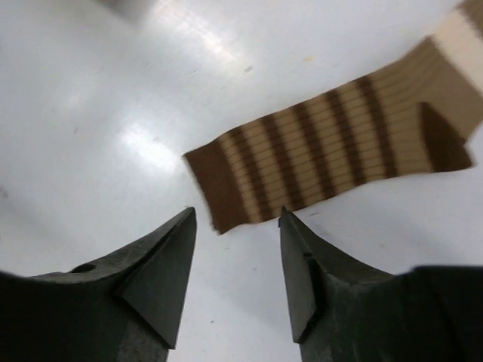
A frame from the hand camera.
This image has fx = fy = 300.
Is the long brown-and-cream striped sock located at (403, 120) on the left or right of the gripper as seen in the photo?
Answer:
Right for the long brown-and-cream striped sock located at (403, 120).
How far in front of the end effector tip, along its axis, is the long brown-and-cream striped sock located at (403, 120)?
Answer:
9.5 centimetres or so.
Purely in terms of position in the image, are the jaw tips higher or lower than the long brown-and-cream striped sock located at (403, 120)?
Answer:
In the image, the jaw tips appear lower than the long brown-and-cream striped sock located at (403, 120).
